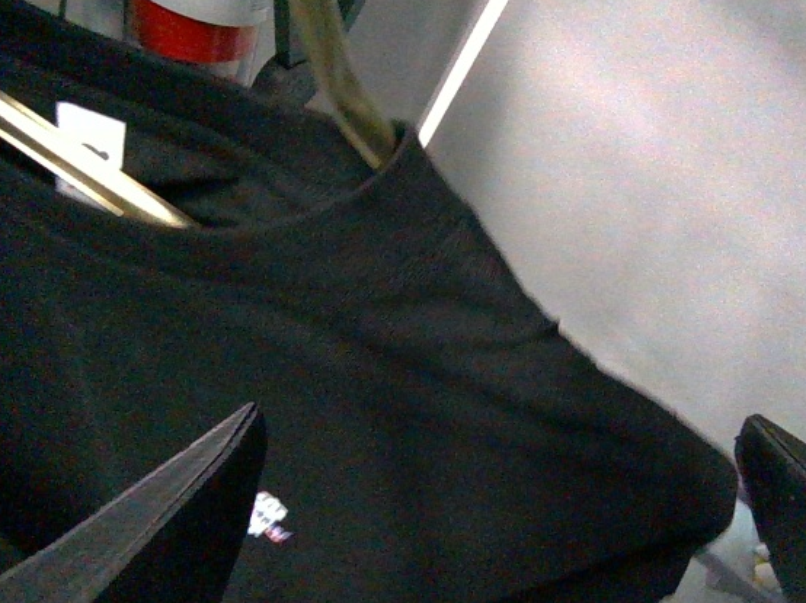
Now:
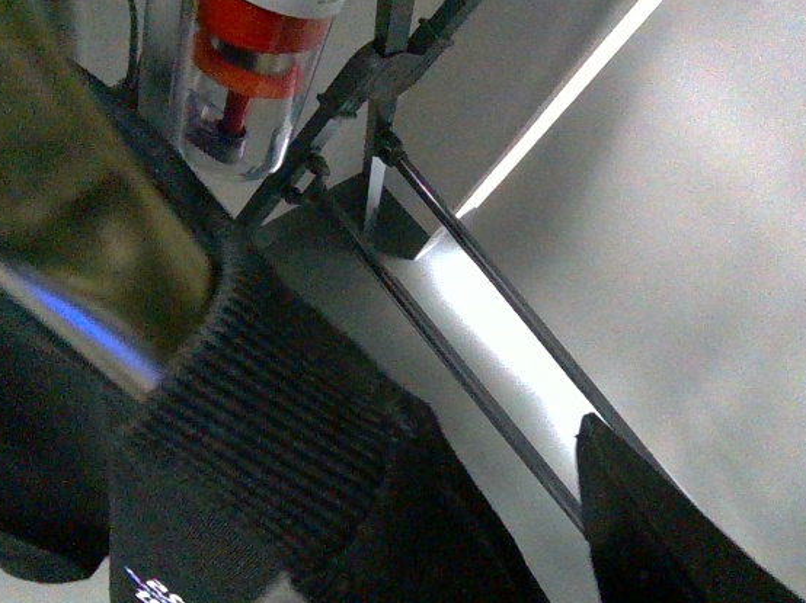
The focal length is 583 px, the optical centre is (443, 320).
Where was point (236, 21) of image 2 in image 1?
[178, 37]
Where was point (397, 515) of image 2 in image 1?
on the gripper
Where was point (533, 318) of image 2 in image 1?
hidden
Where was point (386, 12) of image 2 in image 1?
[283, 24]
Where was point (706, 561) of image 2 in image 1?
on the gripper
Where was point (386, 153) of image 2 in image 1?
hidden
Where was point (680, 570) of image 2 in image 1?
on the gripper
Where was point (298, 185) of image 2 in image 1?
hidden
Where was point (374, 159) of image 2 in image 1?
hidden
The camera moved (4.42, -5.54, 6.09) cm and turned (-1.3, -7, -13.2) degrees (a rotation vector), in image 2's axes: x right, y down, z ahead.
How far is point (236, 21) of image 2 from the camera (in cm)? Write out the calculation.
Same point in image 1: (178, 37)
Lens distortion: small
Without the rotation = (178, 37) rotated by (1.3, 7, 13.2) degrees = (326, -12)
Disparity in x = 326 − 236 = 90 px
Pixels from centre = 326 − 443 = -117 px
Depth = (focal length × move right − pixels from centre × move ahead) ÷ disparity = (583 × 4.42 − (-117) × 6.09) ÷ 90 = (2576.86 − (-712.53)) ÷ 90 = 3289.39 ÷ 90 = 36.5 cm
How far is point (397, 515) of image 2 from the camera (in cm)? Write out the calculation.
Same point in image 1: it moves with the camera, so can't triangulate
Depth ≈ 7.2 cm
